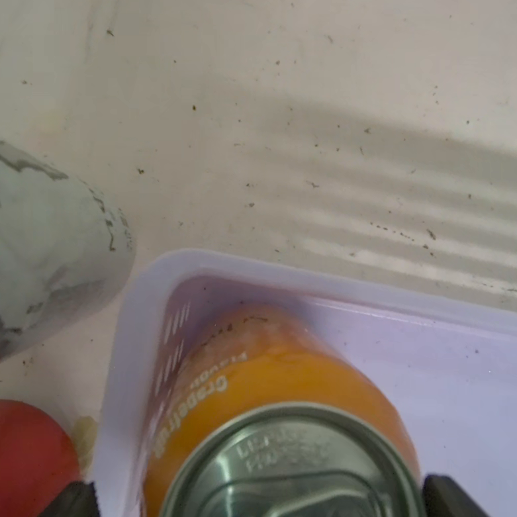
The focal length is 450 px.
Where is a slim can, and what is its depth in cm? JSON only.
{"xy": [281, 484], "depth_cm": 8.9}
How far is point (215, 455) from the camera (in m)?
0.09
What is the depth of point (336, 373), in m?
0.10
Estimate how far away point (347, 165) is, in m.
0.21
